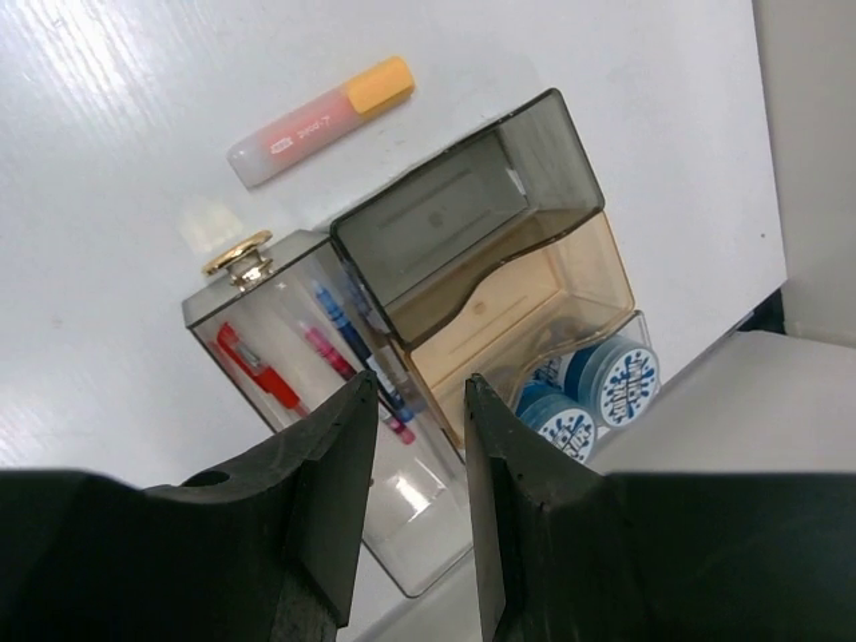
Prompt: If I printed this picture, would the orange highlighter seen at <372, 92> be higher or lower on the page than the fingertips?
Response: In the picture, the orange highlighter seen at <372, 92> appears higher than the fingertips.

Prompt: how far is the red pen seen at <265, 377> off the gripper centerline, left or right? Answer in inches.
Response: Approximately 3.9 in left.

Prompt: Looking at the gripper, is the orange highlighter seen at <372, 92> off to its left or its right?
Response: For the orange highlighter seen at <372, 92>, it's left.

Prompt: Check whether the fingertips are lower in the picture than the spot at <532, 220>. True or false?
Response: True.

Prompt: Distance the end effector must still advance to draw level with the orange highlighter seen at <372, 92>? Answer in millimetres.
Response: Around 210 mm to go.

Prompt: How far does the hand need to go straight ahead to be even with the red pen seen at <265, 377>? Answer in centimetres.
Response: About 9.1 cm, forward only.

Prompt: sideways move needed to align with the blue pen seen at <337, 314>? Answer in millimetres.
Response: 58 mm left to line up with the blue pen seen at <337, 314>.

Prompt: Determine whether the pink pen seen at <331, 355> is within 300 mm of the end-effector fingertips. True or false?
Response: True

